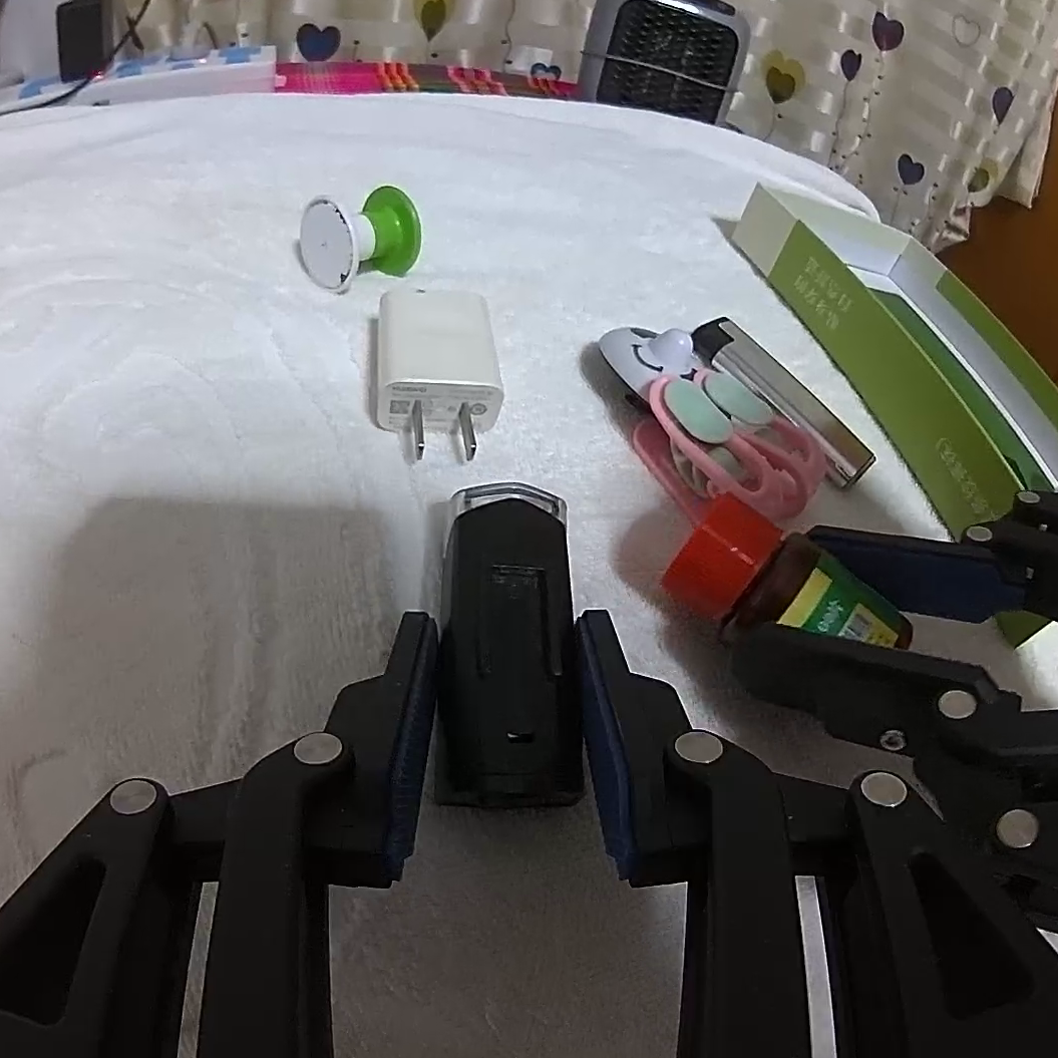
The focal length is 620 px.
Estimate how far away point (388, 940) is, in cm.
8.5
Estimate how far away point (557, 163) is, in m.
0.304
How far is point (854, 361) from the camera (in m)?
0.226
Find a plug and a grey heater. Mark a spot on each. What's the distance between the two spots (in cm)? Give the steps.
Plug: pixel (437, 380), depth: about 15.6 cm
Grey heater: pixel (665, 45), depth: about 35.6 cm
Difference in the image plane: about 31.2 cm
Depth difference = 35.6 - 15.6 = 20.0 cm
Straight-line distance = sqrt(difference in the image plane^2 + depth difference^2) = sqrt(31.2^2 + 20.0^2) = 37.1 cm
